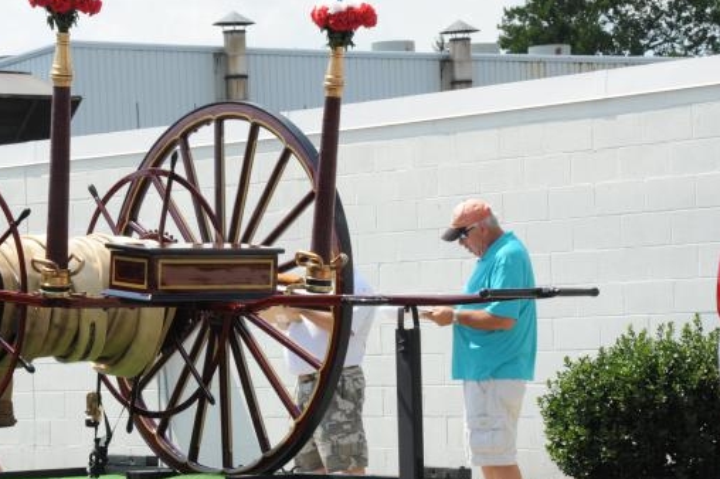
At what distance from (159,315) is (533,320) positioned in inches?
118

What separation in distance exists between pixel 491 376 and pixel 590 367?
9.38 feet

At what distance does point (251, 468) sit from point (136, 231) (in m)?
1.29

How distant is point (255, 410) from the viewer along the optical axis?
7.75 m

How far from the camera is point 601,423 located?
1209cm

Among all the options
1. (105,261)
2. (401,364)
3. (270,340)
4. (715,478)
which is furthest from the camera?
(270,340)

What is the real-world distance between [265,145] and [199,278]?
323 inches

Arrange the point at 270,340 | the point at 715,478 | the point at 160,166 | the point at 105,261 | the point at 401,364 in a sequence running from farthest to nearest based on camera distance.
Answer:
the point at 270,340 → the point at 715,478 → the point at 160,166 → the point at 105,261 → the point at 401,364

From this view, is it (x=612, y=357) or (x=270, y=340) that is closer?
(x=612, y=357)

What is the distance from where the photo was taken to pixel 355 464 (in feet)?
33.9

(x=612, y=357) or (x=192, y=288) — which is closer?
(x=192, y=288)

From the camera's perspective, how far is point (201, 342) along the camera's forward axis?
7.63m

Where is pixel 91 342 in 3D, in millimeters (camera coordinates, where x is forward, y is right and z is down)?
(6975, -1076, 411)

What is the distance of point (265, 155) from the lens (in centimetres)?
1446

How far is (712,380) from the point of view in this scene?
1185 centimetres

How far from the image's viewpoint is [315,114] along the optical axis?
14334 mm

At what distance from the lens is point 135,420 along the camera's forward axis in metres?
7.74

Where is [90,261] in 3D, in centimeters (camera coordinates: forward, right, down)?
(680, -105, 9)

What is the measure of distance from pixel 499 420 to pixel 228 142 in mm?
5817

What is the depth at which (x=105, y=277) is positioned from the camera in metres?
6.80

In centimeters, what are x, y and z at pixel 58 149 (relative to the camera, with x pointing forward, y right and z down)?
(615, -106, -32)

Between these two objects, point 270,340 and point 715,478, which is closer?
point 715,478

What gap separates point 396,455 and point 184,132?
6.46 metres
